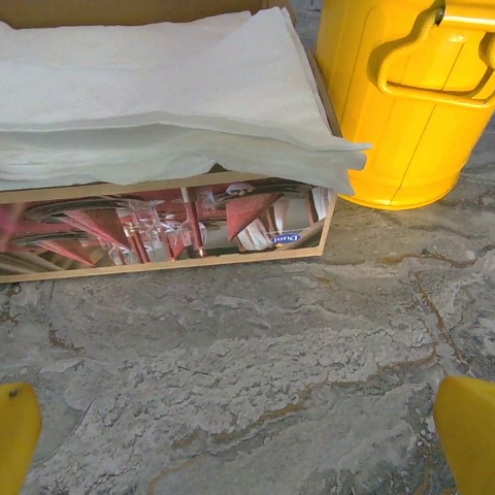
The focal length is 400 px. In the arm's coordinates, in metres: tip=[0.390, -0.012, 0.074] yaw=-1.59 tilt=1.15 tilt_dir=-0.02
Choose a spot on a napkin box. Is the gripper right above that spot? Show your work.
Napkin box: at (118, 222)
Where the gripper would land: (238, 461)
Gap right in the picture ≈ -0.044 m
Gap up in the picture ≈ 0.073 m
Picture right, in the arm's axes = (cos(yaw), sin(yaw)) = (cos(-1.59), sin(-1.59)) = (-0.019, -1.000)
Picture up, in the arm's axes = (-sin(yaw), cos(yaw)) = (1.000, -0.019)
Move = gap right × picture right + gap up × picture up = -0.044 × (-0.019, -1.000) + 0.073 × (1.000, -0.019) = (0.074, 0.043) m
New position = tip + move = (0.390, -0.012) + (0.074, 0.043) = (0.464, 0.031) m
Distance to move = √(0.074² + 0.043²) = 0.086 m
Lined up (within 0.02 m)? 0.086 ≥ 0.02, so no
